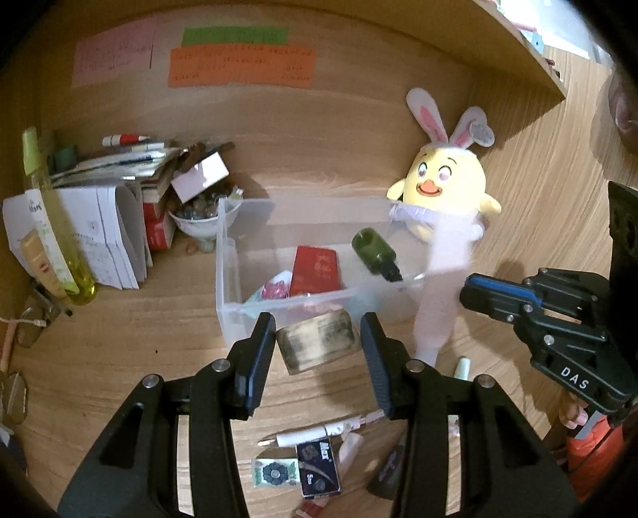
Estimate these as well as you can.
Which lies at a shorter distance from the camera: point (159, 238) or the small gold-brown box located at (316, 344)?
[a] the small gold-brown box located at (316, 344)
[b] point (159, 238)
[a]
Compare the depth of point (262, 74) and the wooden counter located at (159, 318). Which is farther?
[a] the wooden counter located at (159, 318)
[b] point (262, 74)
[b]
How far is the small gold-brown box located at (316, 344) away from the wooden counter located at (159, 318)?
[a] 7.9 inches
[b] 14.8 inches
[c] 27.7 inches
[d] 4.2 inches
[a]
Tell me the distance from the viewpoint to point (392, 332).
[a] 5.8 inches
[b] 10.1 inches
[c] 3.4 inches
[b]
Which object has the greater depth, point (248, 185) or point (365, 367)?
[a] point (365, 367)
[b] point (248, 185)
[b]
